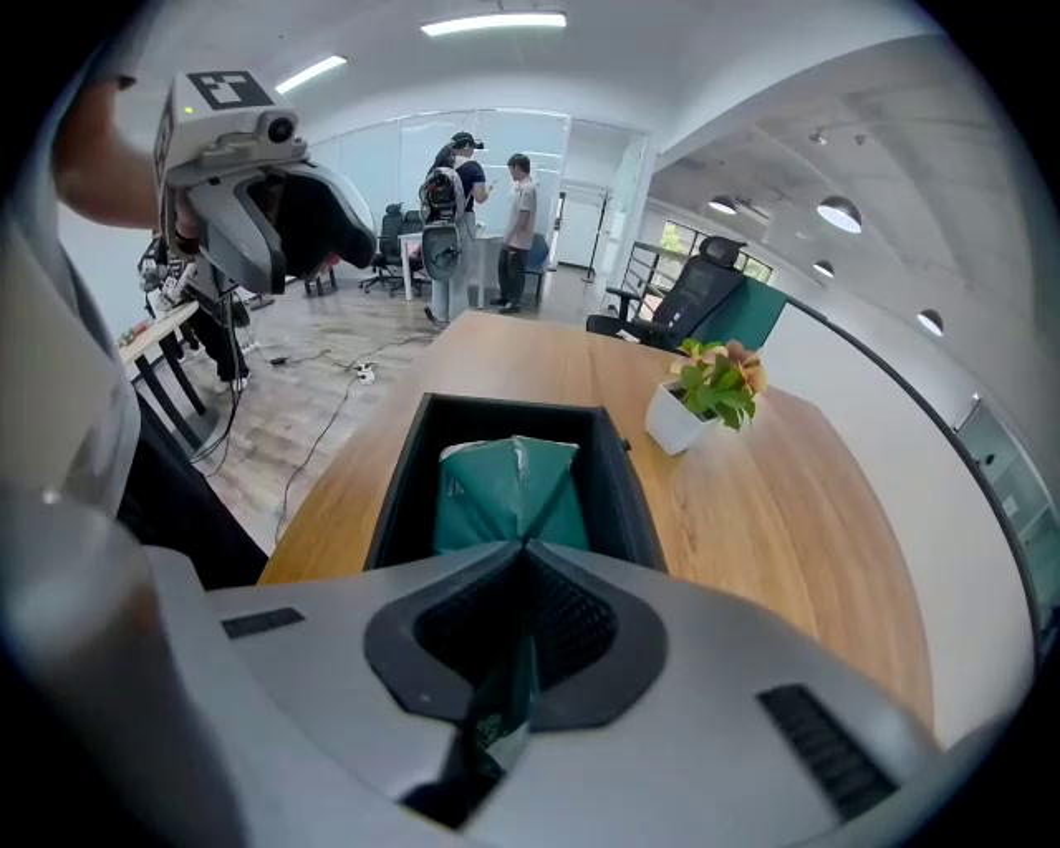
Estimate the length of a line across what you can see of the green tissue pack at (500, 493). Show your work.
Actual size ~ 7.6 cm
Endpoints: (438, 495), (575, 492)
Apparent size = sqrt((575 - 438)**2 + (495 - 492)**2) = 137 px
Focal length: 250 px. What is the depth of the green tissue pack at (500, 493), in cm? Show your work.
Depth = focal length * actual size / apparent size = 250 * 7.6 / 137 = 13.9 cm
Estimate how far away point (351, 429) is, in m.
1.191
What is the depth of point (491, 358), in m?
0.377
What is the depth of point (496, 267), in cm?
265.8
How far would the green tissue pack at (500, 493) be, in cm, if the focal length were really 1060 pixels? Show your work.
Depth = focal length * actual size / apparent size = 1060 * 7.6 / 137 = 58.8 cm
